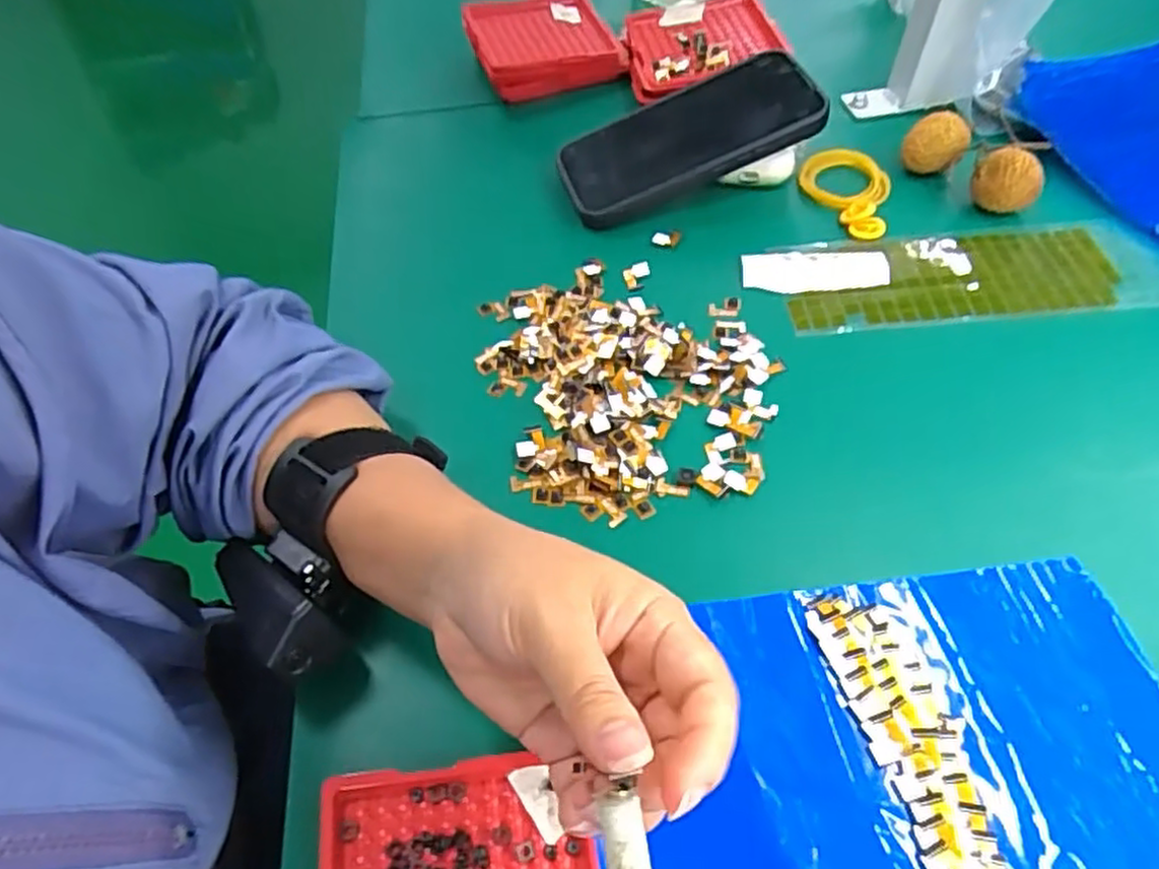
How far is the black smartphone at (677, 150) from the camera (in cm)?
46.1
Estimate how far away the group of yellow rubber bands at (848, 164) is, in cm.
46.6
